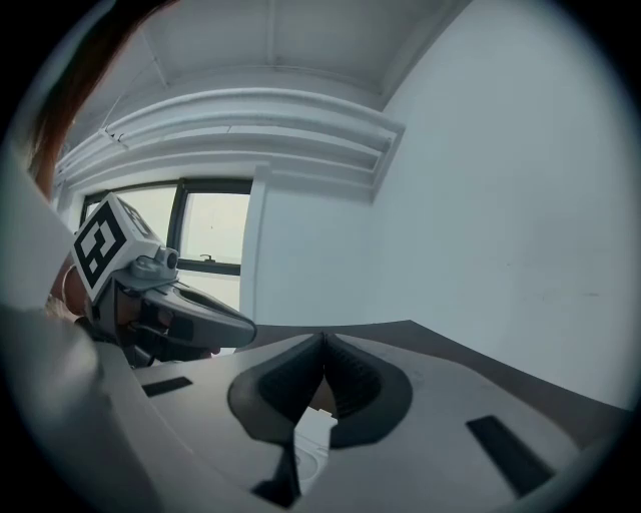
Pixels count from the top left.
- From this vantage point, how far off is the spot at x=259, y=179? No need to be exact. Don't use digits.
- One hundred twenty centimetres
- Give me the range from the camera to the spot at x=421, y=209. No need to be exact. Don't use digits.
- Seventy-nine centimetres
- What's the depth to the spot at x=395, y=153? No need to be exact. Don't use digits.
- One hundred two centimetres
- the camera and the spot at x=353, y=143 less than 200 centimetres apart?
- Yep
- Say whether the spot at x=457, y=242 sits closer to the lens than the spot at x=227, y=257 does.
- Yep
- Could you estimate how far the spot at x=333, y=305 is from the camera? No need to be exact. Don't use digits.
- One hundred thirty-five centimetres
